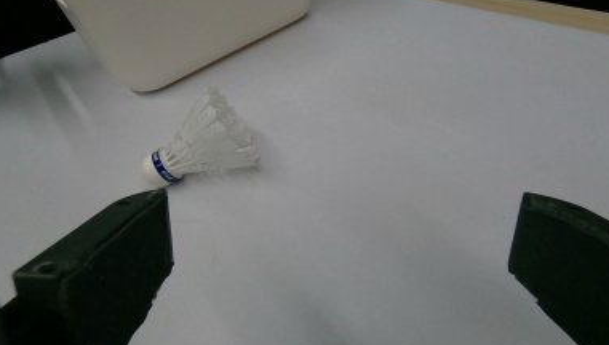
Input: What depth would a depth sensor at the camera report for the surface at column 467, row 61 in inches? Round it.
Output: Close to 12 inches.
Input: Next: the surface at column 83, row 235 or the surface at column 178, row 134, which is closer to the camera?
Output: It's the surface at column 83, row 235.
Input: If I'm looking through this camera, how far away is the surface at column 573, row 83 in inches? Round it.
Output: 10 inches, roughly.
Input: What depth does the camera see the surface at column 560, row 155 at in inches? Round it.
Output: 9 inches from the camera.
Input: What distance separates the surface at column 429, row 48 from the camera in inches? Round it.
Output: It's 13 inches away.
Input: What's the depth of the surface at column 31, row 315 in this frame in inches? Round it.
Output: The surface at column 31, row 315 sits about 2 inches away.
